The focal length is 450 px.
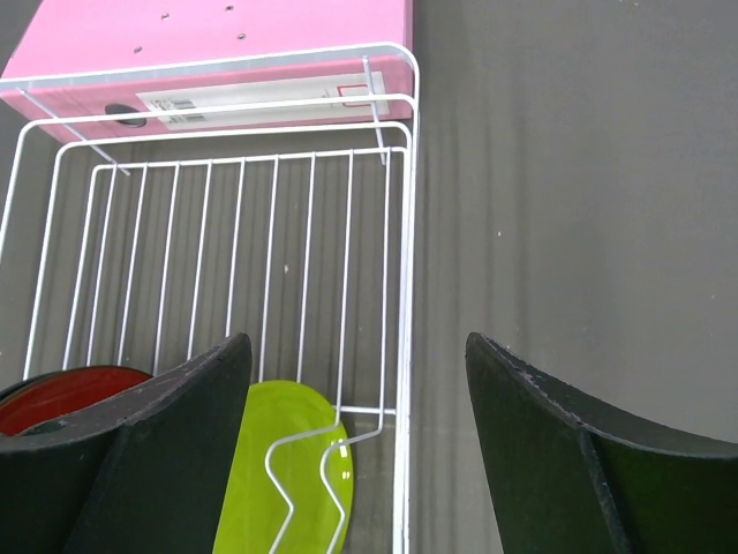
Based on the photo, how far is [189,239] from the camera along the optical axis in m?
0.379

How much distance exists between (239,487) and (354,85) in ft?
0.885

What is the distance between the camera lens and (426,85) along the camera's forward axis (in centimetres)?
36.5

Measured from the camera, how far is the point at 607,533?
0.066m

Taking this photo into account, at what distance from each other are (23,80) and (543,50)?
392 millimetres

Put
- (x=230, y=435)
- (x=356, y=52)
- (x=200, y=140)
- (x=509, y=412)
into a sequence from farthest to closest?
(x=200, y=140) > (x=356, y=52) > (x=230, y=435) > (x=509, y=412)

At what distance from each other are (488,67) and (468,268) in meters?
0.164

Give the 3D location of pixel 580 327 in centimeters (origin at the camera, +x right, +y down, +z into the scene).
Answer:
(14.9, 3.3, 31.5)

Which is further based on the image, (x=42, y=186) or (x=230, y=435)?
(x=42, y=186)

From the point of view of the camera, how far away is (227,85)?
325mm

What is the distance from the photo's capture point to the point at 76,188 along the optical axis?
40.9 cm

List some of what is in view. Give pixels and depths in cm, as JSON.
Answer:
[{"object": "white label", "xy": [260, 96], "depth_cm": 33.4}]

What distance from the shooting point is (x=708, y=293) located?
305 mm

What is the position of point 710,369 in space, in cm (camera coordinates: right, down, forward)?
(22.8, 5.9, 29.8)

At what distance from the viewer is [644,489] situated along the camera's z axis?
0.182ft

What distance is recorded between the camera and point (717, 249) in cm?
30.9

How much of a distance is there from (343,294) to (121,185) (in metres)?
0.229

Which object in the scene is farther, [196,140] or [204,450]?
[196,140]
